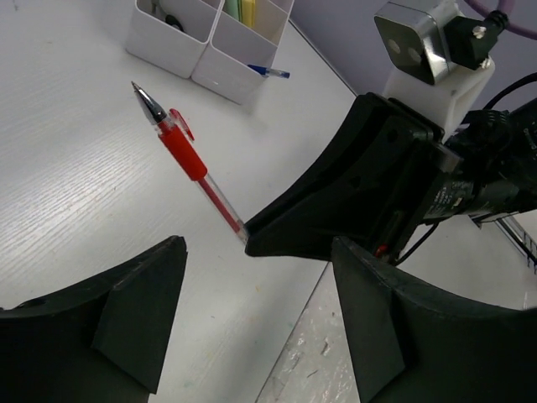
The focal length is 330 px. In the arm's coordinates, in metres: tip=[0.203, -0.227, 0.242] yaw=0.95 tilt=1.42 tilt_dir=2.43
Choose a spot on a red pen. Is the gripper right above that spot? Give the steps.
Red pen: at (186, 154)
Going straight down, the gripper lands at: (146, 320)
Offset right in the picture ≈ -0.037 m, ignoring height (the point only appears right of the landing spot because of the viewpoint)
Offset up in the picture ≈ 0.038 m
Picture right, in the arm's axes = (cos(yaw), sin(yaw)) = (cos(0.95), sin(0.95)) = (0.582, 0.813)
Picture up, in the arm's axes = (-sin(yaw), cos(yaw)) = (-0.813, 0.582)
Move = offset right × picture right + offset up × picture up = -0.037 × (0.582, 0.813) + 0.038 × (-0.813, 0.582) = (-0.052, -0.008) m
Goal = tip + move = (0.203, -0.227) + (-0.052, -0.008) = (0.151, -0.235) m
Length of the move = √((-0.052)² + (-0.008)²) = 0.053 m
Lined up (within 0.02 m)? 0.053 ≥ 0.02, so no
